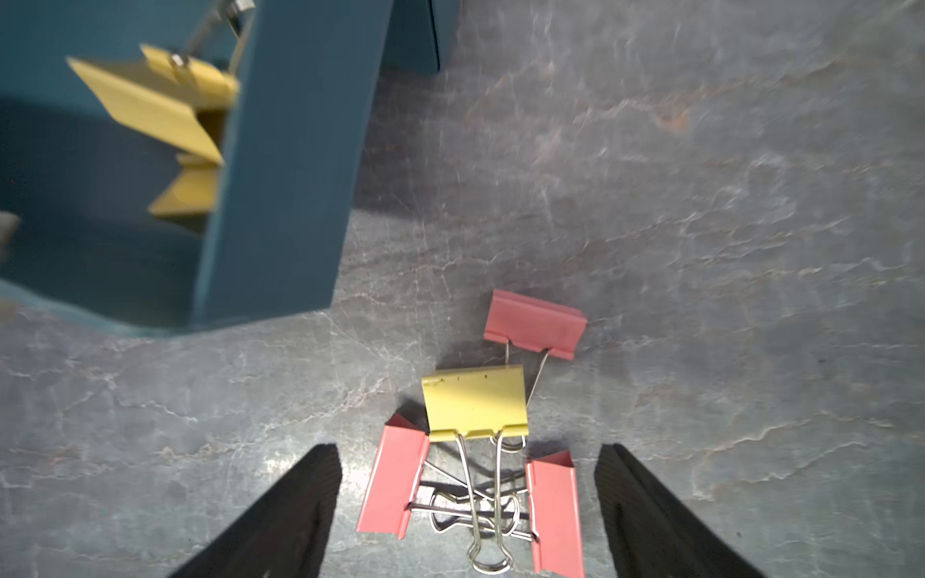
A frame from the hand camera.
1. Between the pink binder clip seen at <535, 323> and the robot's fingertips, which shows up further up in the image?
The pink binder clip seen at <535, 323>.
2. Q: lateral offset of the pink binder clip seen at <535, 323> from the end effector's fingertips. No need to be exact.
0.04 meters right.
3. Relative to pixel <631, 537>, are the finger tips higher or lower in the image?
Higher.
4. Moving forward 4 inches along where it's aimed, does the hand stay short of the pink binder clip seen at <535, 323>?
No.
